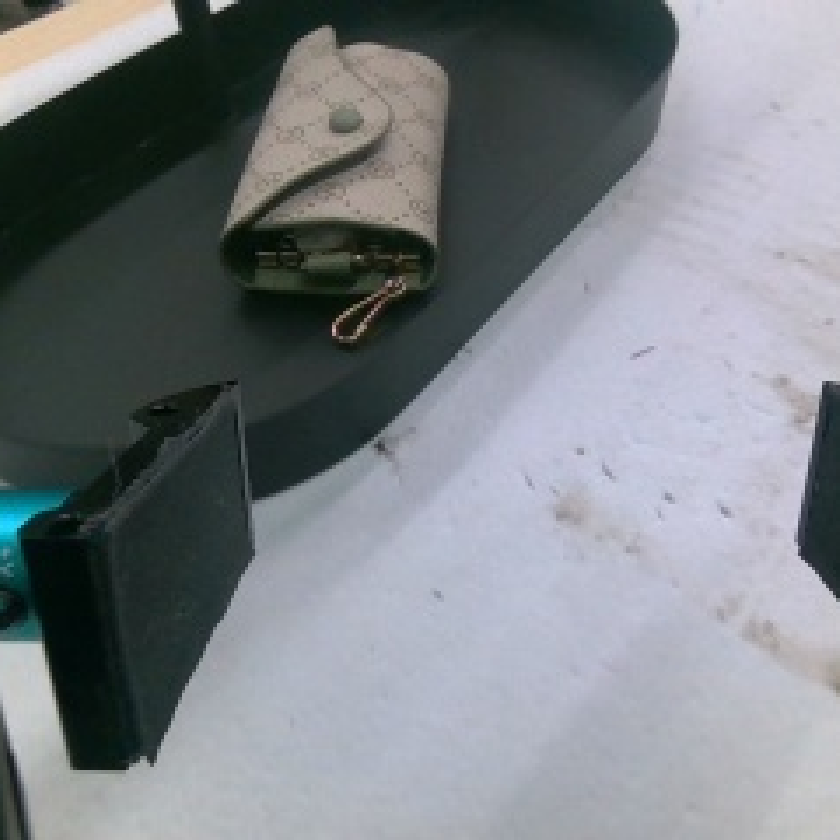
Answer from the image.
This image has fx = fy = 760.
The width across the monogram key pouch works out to 5.9 centimetres.
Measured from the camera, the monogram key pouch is 21.0 centimetres away.
